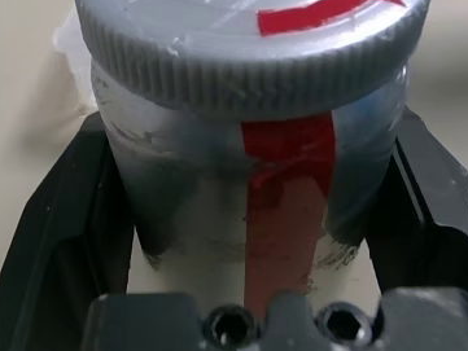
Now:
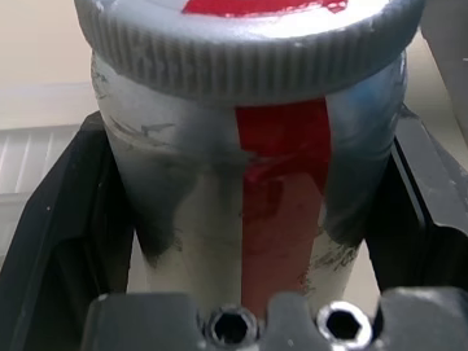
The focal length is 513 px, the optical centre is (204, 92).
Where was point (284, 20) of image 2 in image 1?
moved
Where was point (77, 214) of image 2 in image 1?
on the gripper
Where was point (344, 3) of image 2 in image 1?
moved
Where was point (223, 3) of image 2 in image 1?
moved
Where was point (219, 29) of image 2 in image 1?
moved
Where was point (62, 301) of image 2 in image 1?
on the gripper
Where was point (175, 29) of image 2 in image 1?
moved
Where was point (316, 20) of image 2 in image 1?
moved
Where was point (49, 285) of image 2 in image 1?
on the gripper
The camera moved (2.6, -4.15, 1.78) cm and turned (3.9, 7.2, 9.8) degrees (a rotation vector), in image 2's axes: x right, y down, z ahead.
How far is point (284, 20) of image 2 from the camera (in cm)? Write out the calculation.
Match in image 1: it moved, so can't triangulate
Depth ≈ 6.2 cm
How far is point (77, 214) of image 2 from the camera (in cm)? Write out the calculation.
Match in image 1: it moves with the camera, so can't triangulate
Depth ≈ 8.2 cm
